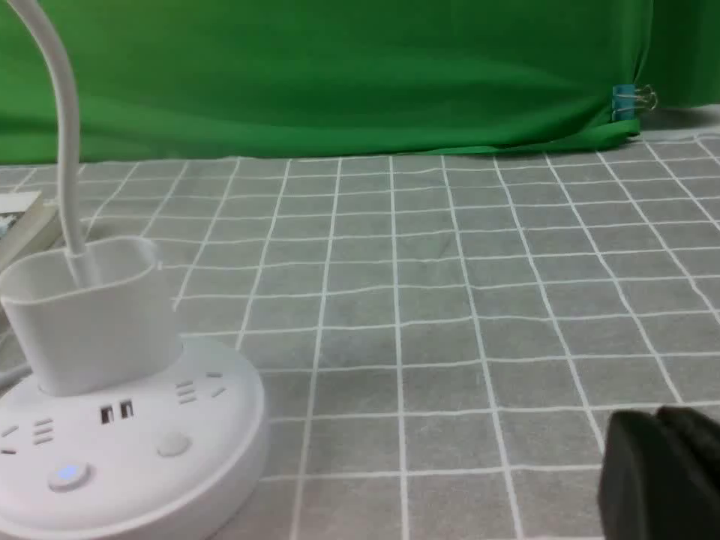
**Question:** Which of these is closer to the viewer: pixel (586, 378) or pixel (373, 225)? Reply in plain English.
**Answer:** Looking at pixel (586, 378) and pixel (373, 225), the camera sits closer to pixel (586, 378).

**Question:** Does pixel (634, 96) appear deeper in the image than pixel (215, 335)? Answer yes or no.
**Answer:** yes

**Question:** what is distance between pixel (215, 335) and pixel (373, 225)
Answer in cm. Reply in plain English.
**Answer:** In the real scene, pixel (215, 335) and pixel (373, 225) are separated by 16.7 centimetres, point to point.

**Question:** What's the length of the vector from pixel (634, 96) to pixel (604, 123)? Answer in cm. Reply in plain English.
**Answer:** Measured point to point, pixel (634, 96) and pixel (604, 123) are 3.4 centimetres apart.

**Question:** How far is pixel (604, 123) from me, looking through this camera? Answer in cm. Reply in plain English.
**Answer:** Pixel (604, 123) is at a depth of 63.4 centimetres.

